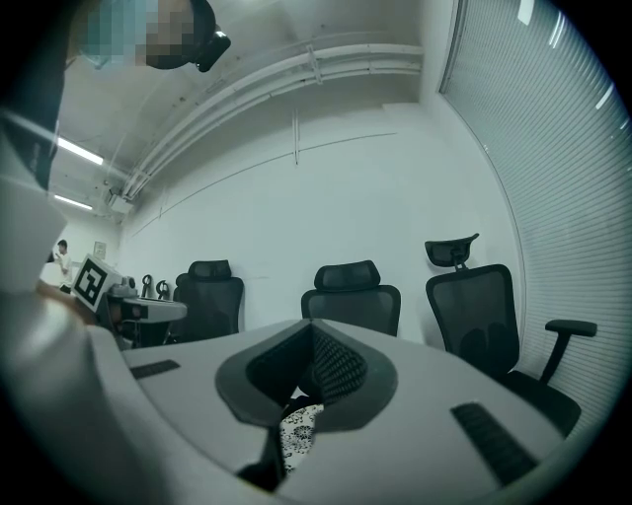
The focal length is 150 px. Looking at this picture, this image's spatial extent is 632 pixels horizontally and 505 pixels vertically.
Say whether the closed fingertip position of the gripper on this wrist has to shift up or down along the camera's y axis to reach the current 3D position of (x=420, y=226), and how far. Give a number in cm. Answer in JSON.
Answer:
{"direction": "up", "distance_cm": 20.6}

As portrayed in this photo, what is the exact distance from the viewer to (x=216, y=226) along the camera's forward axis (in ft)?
4.13

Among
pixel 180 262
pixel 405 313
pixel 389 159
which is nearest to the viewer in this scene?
pixel 405 313

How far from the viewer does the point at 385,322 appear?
24.26 inches

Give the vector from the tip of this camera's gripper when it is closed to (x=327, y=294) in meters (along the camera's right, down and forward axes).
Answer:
(0.072, 0.190, 0.690)

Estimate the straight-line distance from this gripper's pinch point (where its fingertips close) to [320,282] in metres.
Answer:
0.72

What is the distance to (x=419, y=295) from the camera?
0.78 meters

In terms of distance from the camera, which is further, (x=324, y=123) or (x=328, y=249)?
(x=324, y=123)

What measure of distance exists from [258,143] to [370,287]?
170.0cm

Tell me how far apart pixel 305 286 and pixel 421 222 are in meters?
0.87

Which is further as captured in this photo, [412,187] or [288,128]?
[288,128]

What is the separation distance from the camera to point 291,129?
1.25 m

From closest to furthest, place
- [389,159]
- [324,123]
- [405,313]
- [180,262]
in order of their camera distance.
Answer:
[405,313] < [389,159] < [324,123] < [180,262]

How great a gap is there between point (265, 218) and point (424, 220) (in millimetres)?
1142

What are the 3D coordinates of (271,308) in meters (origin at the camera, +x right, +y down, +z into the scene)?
(-0.318, 0.416, 1.003)

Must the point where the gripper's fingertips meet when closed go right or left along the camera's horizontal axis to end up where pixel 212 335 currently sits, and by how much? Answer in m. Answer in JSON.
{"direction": "left", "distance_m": 0.721}

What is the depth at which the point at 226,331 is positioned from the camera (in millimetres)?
880

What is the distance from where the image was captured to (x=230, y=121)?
1604mm

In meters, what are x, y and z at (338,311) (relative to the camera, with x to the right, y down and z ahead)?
(0.116, 0.313, 0.727)

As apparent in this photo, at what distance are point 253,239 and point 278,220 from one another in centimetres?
25.8

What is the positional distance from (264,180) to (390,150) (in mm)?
1072

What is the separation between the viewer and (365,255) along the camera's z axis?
0.91 metres

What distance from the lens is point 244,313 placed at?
104.9 cm

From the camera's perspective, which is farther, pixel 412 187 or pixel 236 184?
pixel 236 184

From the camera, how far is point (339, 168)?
1.04 m

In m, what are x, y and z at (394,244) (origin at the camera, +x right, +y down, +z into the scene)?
(0.495, -0.038, 0.870)

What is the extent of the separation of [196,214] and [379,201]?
1825 millimetres
